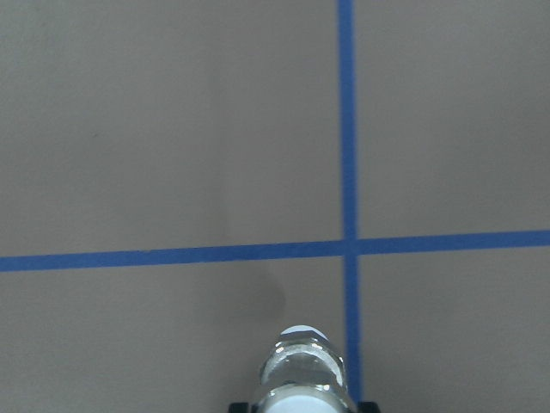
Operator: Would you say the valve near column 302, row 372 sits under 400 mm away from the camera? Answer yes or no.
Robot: Yes.
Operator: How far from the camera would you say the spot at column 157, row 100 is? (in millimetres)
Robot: About 262 mm.
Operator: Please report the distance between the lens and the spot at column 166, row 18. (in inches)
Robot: About 10.2 in.
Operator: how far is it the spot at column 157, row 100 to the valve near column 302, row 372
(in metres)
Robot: About 0.190 m.
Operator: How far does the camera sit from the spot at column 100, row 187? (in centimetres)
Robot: About 26.7 cm.
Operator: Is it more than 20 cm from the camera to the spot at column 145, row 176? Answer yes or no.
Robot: Yes.
